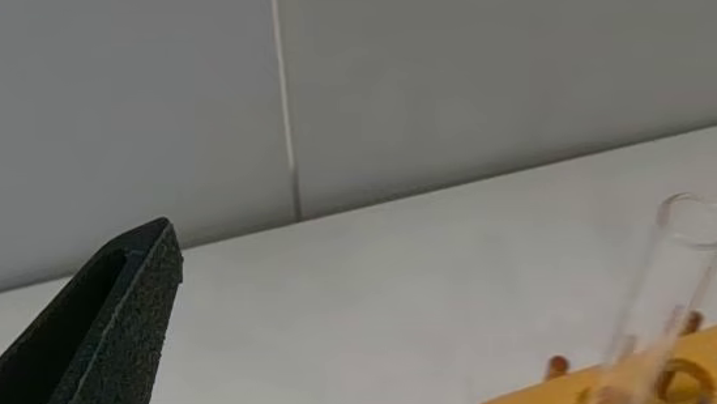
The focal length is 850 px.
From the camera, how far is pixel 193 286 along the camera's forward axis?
0.437 metres

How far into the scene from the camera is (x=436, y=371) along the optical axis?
0.394 m

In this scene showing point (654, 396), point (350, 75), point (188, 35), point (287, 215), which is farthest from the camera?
point (287, 215)

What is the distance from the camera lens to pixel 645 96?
0.492 meters

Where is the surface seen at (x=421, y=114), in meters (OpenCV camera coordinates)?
(0.034, -0.046, 0.453)

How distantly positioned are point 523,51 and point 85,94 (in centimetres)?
21.5

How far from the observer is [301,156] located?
0.450 meters

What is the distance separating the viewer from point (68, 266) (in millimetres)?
452

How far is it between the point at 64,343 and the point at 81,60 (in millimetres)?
298

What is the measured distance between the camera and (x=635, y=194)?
18.73 inches

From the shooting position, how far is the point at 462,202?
0.474 metres

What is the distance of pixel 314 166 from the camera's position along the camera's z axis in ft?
1.498

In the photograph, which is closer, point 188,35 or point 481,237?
point 188,35

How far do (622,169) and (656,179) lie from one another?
0.068 feet

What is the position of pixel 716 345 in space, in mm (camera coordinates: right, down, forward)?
(131, 52, 293)

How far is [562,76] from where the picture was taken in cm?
46.3

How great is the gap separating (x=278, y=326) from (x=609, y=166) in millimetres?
218

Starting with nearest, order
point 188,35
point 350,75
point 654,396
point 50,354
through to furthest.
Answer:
point 50,354 < point 654,396 < point 188,35 < point 350,75

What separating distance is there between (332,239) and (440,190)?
7.1cm

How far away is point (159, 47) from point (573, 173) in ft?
0.797

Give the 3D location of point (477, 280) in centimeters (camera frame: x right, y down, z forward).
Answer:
(6.2, 4.1, 43.3)

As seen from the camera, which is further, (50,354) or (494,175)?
(494,175)

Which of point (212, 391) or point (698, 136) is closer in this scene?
point (212, 391)
